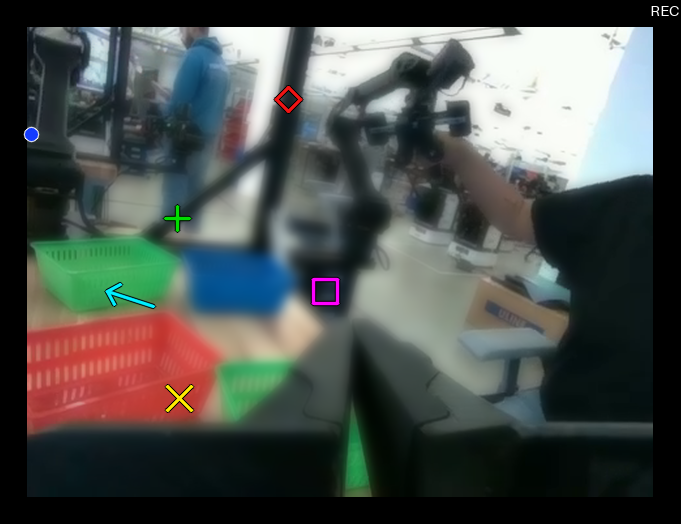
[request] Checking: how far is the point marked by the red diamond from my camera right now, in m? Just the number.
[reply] 0.725
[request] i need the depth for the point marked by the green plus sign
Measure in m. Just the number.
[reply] 0.717
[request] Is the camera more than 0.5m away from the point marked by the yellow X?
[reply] no
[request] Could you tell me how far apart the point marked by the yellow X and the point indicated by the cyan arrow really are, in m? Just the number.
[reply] 0.244
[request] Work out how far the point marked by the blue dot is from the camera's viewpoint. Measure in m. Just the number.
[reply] 0.586
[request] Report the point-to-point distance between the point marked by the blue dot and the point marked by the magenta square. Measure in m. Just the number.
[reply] 0.617
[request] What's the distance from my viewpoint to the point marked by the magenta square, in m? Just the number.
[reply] 0.971
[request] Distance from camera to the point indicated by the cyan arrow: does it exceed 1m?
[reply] no
